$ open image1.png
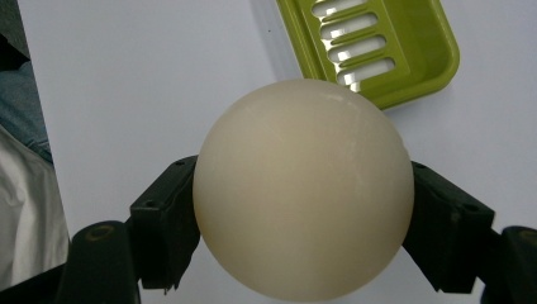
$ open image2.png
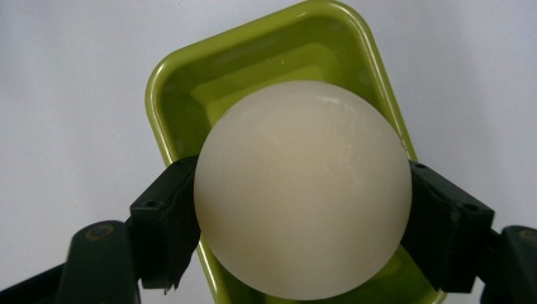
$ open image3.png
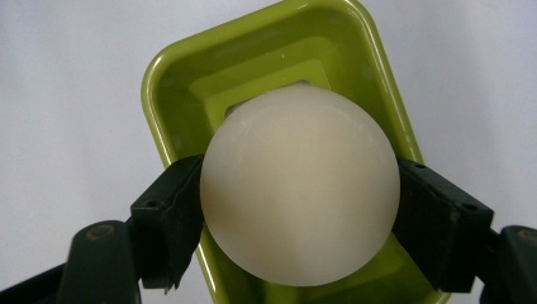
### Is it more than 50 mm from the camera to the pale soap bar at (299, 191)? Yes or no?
yes

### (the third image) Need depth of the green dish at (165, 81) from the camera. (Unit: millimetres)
approx. 108 mm

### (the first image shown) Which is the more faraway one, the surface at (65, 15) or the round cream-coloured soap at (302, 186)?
the surface at (65, 15)

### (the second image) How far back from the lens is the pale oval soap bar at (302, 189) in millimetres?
approx. 69 mm

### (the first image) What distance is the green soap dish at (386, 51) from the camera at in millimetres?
approx. 191 mm

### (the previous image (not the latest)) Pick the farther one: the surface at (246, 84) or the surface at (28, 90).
the surface at (28, 90)

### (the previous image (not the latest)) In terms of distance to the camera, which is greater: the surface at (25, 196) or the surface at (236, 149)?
the surface at (25, 196)

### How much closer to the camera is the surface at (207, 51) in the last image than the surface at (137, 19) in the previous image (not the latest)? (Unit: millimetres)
41 mm

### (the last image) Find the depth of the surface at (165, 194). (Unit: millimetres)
approx. 67 mm

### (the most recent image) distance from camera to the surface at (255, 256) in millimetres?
approx. 74 mm

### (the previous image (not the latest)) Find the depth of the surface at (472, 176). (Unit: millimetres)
approx. 138 mm

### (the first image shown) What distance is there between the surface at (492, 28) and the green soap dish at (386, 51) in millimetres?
approx. 88 mm

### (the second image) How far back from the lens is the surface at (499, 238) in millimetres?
approx. 64 mm

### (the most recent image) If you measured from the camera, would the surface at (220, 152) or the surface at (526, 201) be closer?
the surface at (220, 152)

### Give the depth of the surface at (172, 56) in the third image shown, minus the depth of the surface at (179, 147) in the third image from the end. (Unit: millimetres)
-93 mm

